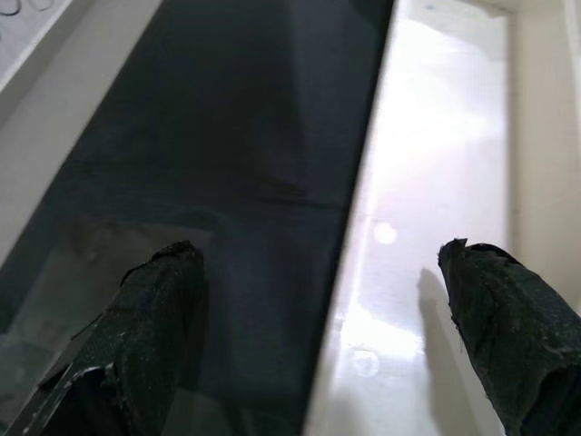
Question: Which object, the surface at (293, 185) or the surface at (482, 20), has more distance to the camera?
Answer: the surface at (482, 20)

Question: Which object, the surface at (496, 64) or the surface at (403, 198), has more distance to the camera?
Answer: the surface at (496, 64)

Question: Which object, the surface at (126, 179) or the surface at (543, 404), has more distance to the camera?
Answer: the surface at (126, 179)

